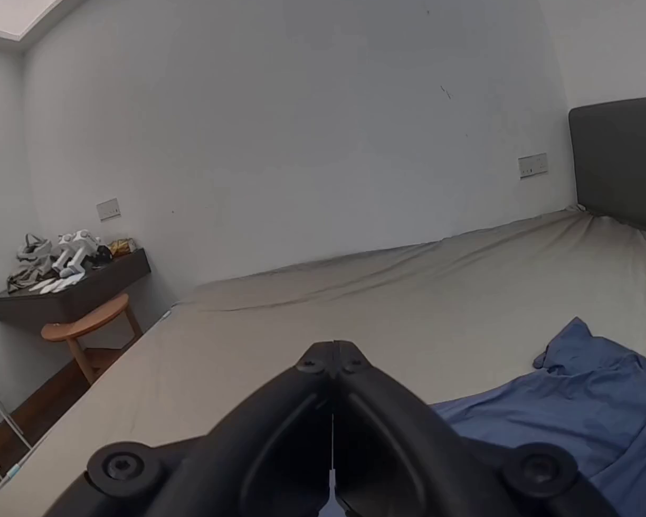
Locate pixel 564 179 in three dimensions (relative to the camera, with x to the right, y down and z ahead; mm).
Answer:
(1226, -355, 1155)

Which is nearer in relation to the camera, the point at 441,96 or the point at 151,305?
the point at 441,96

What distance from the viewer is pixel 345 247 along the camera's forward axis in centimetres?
135.3

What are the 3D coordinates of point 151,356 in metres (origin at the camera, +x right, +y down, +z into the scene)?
(-0.561, 0.339, 0.864)

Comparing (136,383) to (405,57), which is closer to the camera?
(136,383)

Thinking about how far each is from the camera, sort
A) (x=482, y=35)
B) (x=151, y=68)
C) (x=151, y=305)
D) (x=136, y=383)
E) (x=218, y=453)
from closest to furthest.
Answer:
(x=218, y=453) → (x=136, y=383) → (x=482, y=35) → (x=151, y=68) → (x=151, y=305)

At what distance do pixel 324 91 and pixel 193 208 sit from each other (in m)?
0.818

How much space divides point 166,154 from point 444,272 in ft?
4.376

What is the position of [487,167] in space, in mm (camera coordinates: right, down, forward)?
(753, -393, 1182)

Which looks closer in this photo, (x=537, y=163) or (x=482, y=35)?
(x=482, y=35)

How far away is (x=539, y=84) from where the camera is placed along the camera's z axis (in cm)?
101.4

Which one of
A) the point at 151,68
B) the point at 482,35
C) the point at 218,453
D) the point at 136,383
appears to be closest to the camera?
the point at 218,453

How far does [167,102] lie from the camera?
1.182 meters

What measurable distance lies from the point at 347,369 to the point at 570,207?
1681mm

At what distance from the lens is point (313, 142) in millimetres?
1207

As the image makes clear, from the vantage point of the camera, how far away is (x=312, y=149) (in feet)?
3.995

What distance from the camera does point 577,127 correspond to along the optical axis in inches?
38.04

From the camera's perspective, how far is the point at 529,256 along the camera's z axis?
2.956 feet

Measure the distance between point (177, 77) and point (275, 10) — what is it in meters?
0.567

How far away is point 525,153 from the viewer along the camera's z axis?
3.741ft

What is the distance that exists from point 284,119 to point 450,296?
96.3cm

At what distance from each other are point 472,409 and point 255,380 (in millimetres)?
488

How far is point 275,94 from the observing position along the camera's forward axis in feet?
3.767
